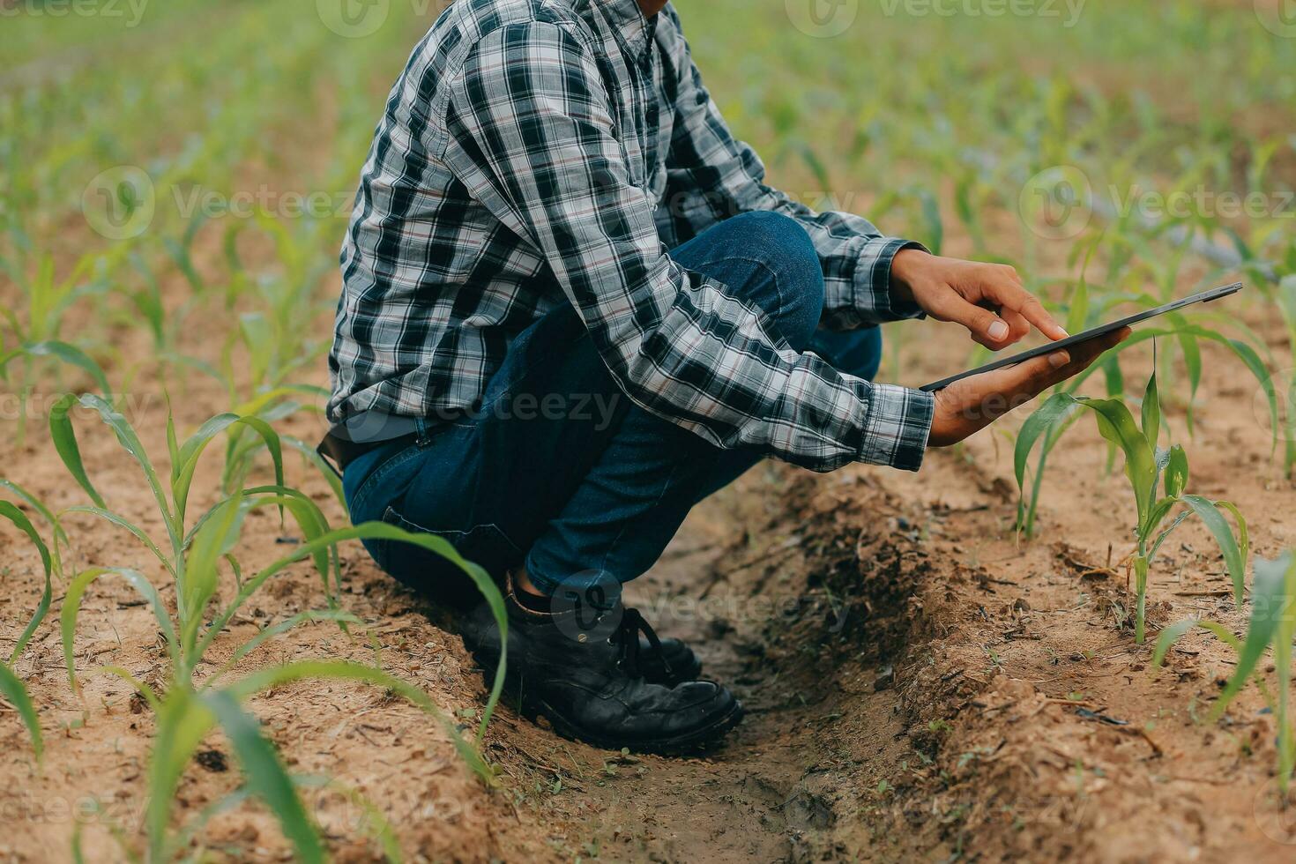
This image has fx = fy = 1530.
For this image, determine the depth of the blue jeans.
=> Somewhere near 1.35 m.
Give me the longest visible dimension of the black leather boot at pixel (603, 678).
=> Around 0.26 m, longest side.
How long is the digital tablet?
=> About 0.27 m, I think.
Check whether the shirt cuff at pixel (897, 427) measures more than 0.1 m from side to side.
=> No.
